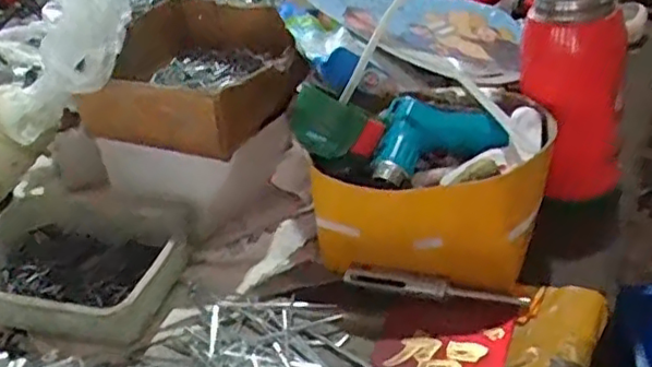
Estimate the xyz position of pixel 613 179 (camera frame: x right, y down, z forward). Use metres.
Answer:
(0.247, -0.003, 0.587)

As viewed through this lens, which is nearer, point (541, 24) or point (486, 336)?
point (486, 336)

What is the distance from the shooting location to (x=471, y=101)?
0.556 metres

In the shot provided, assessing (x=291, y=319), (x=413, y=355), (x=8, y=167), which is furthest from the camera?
(x=8, y=167)

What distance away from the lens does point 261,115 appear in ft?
1.814

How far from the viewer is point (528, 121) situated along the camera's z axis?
20.76 inches

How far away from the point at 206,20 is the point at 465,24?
27.0 centimetres

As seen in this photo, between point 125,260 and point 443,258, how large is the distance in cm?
26.3

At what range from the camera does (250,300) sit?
0.524 meters

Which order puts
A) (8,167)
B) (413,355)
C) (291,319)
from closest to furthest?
(413,355) < (291,319) < (8,167)

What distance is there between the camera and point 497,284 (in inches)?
19.88

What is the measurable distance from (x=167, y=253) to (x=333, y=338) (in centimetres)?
14.6

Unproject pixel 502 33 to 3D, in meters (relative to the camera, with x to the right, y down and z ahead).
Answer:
(0.185, -0.157, 0.717)

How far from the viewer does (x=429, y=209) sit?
47.9 cm

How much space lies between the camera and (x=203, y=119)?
0.521 m

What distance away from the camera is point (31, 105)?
57.9 centimetres

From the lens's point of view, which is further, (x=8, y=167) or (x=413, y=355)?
(x=8, y=167)

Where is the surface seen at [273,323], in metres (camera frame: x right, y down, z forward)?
(-0.039, 0.104, 0.507)

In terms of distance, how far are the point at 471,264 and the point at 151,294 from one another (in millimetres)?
251

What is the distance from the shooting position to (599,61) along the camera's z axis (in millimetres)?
551

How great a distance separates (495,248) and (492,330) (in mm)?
58

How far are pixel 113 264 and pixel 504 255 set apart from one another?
1.036 ft

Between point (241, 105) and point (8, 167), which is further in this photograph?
point (8, 167)
